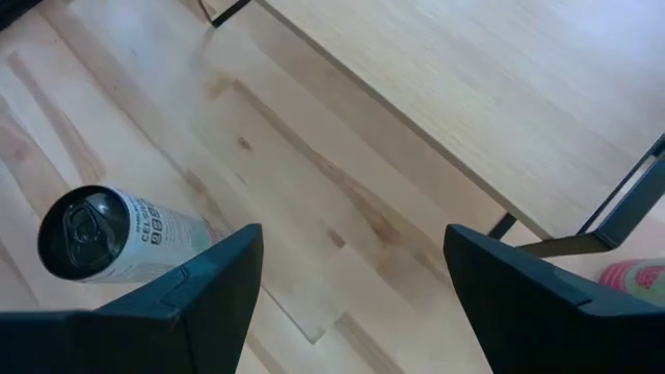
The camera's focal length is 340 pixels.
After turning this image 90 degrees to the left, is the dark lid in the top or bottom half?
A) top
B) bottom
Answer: B
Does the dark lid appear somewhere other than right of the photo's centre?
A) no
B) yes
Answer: B
